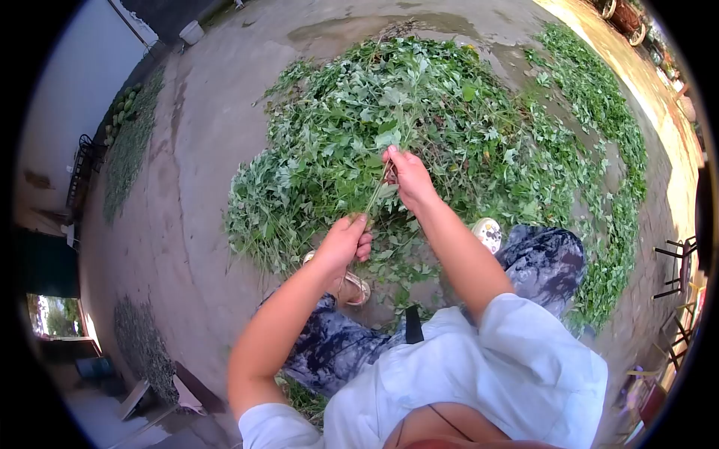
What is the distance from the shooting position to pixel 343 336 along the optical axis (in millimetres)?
400

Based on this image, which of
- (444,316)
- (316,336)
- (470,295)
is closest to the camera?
(470,295)

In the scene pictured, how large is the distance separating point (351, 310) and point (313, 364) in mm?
445

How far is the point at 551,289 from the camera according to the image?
273mm

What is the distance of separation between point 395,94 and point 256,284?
0.86m

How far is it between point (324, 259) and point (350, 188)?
348 millimetres

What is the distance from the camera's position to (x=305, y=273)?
0.29 m

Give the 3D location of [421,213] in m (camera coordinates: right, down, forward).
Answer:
(0.092, -0.009, 0.361)

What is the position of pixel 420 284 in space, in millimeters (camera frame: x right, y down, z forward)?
(193, 223, 752)

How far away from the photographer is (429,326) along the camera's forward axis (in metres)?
0.40

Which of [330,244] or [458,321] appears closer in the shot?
[330,244]

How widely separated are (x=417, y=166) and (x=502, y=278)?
226 millimetres

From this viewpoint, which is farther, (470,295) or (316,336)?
(316,336)

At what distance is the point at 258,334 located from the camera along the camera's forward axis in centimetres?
24.0

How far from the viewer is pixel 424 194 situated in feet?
1.13

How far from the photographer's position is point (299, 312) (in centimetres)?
28.5

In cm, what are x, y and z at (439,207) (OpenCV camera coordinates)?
(11.8, -1.8, 34.3)

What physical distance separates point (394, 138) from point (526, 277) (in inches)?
13.44

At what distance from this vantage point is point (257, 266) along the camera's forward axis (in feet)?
2.77

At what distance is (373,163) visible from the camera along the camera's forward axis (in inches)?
14.81

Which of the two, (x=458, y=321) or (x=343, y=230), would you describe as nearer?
(x=343, y=230)

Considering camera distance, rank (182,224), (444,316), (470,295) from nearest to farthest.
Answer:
(470,295), (444,316), (182,224)

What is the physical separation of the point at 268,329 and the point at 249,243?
2.036 ft
